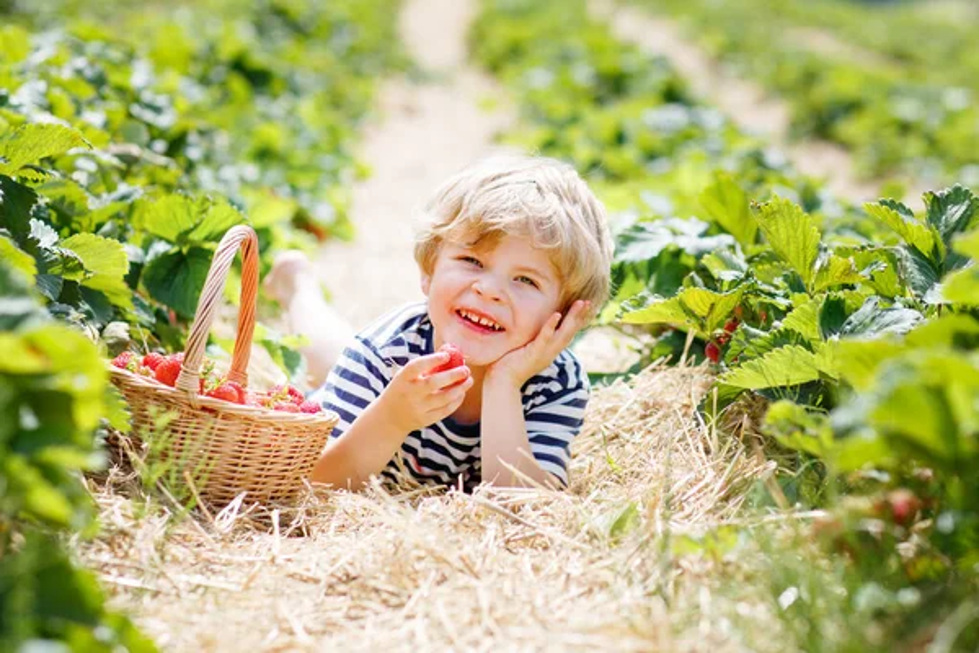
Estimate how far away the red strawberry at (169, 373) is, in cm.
229.1
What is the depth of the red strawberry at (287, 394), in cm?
249.6
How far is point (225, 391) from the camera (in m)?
2.277
